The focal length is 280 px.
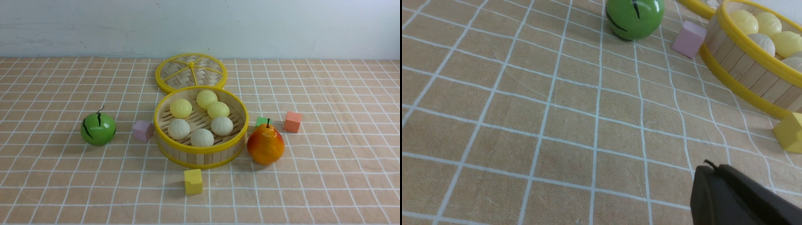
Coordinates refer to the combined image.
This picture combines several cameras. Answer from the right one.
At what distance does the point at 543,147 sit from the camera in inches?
8.87

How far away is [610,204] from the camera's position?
0.698 feet

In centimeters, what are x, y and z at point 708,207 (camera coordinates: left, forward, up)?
(-3.4, 9.4, -3.0)

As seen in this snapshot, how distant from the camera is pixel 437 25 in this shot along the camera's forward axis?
276 millimetres

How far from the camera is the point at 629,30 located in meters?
0.354

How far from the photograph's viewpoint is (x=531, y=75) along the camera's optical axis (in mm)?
275

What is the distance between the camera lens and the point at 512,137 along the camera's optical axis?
0.222 meters

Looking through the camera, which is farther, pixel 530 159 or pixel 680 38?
pixel 680 38

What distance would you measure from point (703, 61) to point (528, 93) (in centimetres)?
28.1

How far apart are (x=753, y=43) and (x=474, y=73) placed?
32.9 cm

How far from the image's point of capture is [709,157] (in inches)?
11.37

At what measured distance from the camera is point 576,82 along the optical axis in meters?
0.292

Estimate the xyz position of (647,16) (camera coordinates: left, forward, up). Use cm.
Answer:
(-5.3, 34.2, 12.1)

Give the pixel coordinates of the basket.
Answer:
[745,46]

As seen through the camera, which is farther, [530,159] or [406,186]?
[530,159]

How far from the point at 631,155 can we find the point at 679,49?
224 mm

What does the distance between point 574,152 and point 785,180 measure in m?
0.234

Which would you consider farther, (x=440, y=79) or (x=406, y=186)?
(x=440, y=79)
